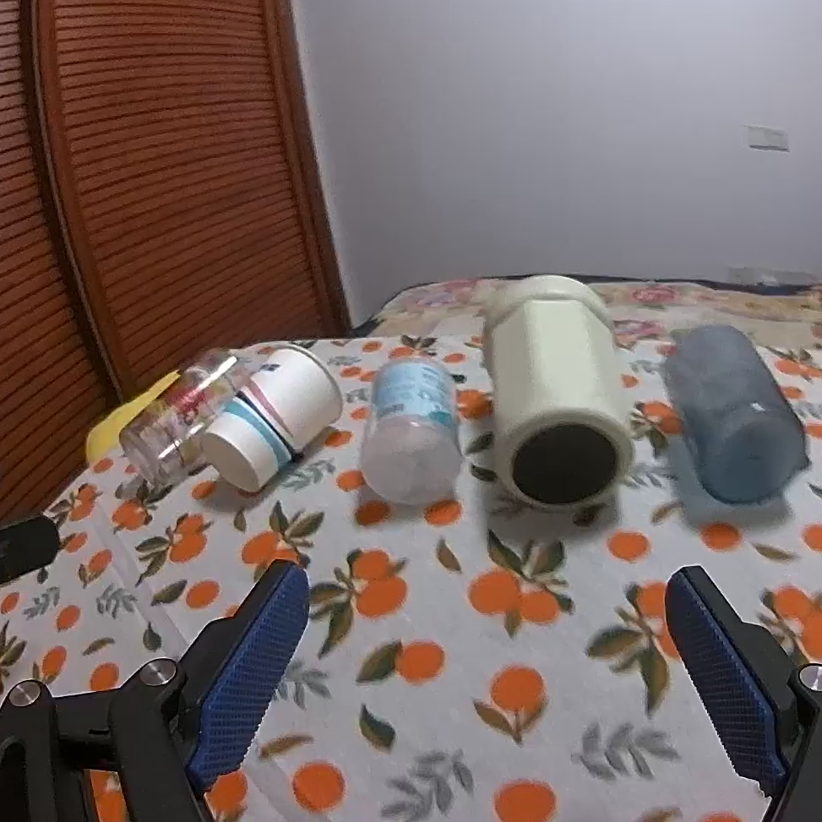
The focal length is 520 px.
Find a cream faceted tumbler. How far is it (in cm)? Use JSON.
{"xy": [559, 410], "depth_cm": 23.3}
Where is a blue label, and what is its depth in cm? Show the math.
Location: (418, 390)
Endpoints: (374, 385), (452, 400)
Size in the image = sqrt((452 - 374)^2 + (400 - 385)^2) = 79 px
Real size: about 4.8 cm
Distance from the camera = focal length * real size / size in the image = 520 * 4.8 / 79 = 31.6 cm
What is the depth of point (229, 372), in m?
0.358
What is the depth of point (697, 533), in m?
0.243
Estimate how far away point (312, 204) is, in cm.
126.6
